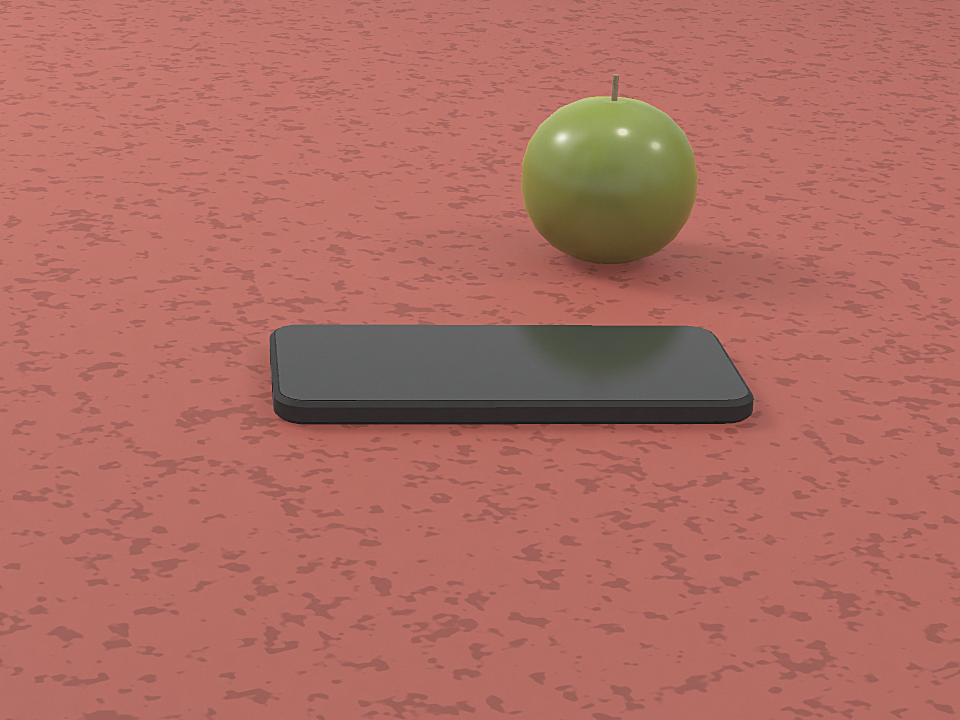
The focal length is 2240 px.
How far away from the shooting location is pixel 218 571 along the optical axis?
24.14 inches

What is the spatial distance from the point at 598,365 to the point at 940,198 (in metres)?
0.303

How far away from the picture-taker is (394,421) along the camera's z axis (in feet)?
2.351

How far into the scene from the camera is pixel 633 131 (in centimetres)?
85.4

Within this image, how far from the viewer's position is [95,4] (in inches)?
51.63

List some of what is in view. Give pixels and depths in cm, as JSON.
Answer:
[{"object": "phone", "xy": [504, 375], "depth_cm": 74.1}]

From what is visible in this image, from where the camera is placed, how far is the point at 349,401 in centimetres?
71.4

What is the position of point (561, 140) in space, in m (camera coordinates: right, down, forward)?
(0.031, -0.084, 0.858)

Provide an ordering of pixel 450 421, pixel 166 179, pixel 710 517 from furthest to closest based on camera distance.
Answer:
pixel 166 179 → pixel 450 421 → pixel 710 517

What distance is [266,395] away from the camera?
29.05 inches

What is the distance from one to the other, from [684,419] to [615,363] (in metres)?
0.040

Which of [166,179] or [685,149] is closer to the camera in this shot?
[685,149]

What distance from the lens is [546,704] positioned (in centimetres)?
55.1

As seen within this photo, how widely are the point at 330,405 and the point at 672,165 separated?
0.208m

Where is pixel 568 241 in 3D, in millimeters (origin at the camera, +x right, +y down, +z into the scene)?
(34, -46, 867)

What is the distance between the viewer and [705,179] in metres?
1.010

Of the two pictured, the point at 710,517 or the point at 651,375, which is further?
the point at 651,375

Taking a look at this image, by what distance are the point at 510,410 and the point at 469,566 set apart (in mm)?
106
